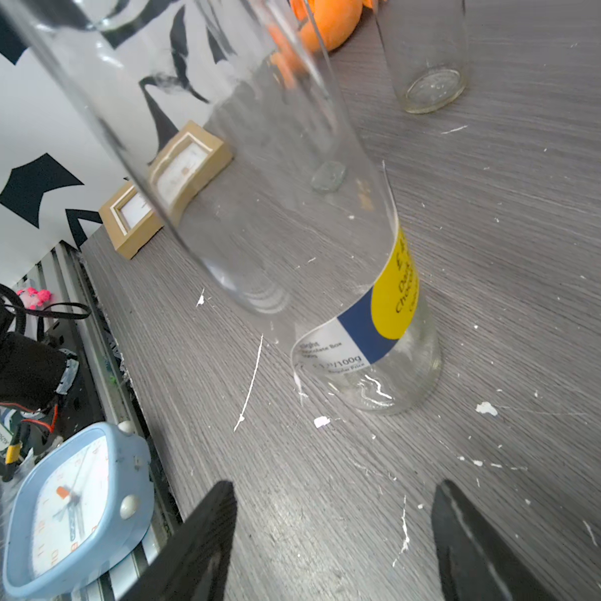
- fingers to the yellow label at <398, 282> how far
Tell me briefly.
- Roughly 7.3cm.
